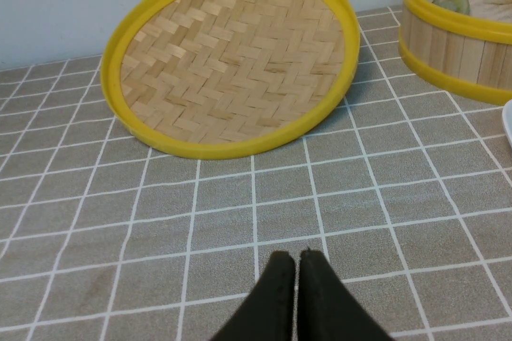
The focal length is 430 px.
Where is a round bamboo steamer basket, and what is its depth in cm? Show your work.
Location: (492, 60)
Endpoints: (487, 102), (499, 22)
Apparent span = √((499 − 487)² + (102 − 22)²) = 81 px
True span ≈ 7.2 cm
Distance = focal length × true span / apparent span = 430 × 7.2 / 81 = 38.2 cm
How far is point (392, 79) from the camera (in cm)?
44.8
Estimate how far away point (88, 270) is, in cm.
30.2
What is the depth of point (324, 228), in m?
0.305
